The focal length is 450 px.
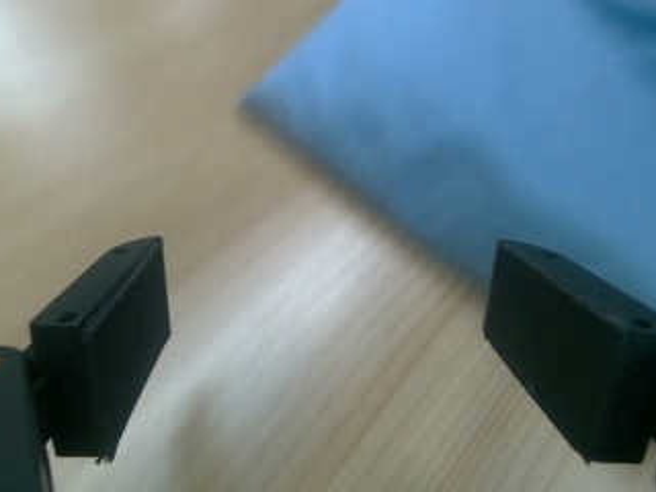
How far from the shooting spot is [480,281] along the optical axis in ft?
0.560

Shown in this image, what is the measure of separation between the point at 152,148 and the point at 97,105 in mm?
39

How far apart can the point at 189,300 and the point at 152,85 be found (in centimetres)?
11.7

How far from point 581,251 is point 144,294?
166 mm

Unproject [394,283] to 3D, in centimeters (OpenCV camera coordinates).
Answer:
(2.4, 1.4, 16.4)

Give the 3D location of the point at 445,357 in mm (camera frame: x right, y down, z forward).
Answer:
(39, 37, 152)

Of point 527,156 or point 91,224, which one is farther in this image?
point 527,156

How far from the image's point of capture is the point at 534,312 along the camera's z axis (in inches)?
3.50

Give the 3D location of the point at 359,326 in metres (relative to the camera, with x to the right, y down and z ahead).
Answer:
(0.010, 0.028, 0.153)

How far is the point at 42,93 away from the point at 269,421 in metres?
0.179

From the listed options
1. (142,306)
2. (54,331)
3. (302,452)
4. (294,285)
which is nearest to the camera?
(54,331)

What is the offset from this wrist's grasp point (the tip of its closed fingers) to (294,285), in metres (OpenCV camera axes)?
(-0.011, 0.007, 0.044)

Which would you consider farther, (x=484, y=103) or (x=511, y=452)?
(x=484, y=103)

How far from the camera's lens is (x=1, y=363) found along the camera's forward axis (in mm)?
60

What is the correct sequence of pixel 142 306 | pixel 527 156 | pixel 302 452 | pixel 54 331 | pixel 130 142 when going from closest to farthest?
pixel 54 331 → pixel 142 306 → pixel 302 452 → pixel 130 142 → pixel 527 156

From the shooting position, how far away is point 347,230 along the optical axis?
175 mm

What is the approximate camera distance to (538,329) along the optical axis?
0.088m

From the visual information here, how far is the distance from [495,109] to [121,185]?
172 mm

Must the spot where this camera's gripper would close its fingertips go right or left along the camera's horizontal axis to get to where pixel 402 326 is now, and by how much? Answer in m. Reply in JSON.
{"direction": "right", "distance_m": 0.026}

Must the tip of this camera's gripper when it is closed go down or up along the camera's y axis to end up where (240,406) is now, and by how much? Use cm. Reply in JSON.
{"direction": "down", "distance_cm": 4.1}

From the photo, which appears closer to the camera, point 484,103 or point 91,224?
point 91,224

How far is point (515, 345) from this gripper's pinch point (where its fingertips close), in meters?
0.045

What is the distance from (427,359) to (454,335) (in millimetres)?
14

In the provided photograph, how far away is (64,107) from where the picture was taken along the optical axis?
7.49 inches

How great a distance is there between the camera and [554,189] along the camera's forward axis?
0.644ft

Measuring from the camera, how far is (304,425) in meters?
0.133

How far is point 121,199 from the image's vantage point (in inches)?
6.58
